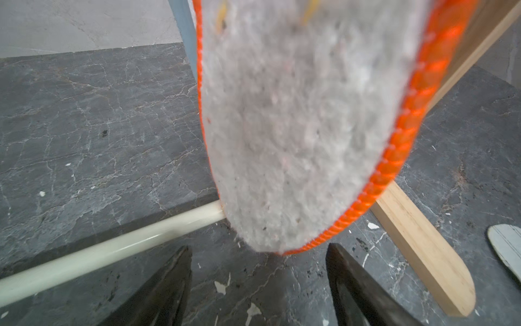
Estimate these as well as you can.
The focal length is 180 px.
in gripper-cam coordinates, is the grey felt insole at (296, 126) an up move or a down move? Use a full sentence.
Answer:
In image space, the end effector points at the grey felt insole at (296, 126) after moving up.
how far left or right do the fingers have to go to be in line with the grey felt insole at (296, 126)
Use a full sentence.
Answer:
Centering the tool tip on the grey felt insole at (296, 126) calls for a sideways translation of 1.0 centimeters right.
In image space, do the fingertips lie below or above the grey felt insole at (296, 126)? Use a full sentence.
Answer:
In the 2D image, the fingertips are below the grey felt insole at (296, 126).
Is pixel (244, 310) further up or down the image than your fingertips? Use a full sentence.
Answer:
Pixel (244, 310) is further down in the image.
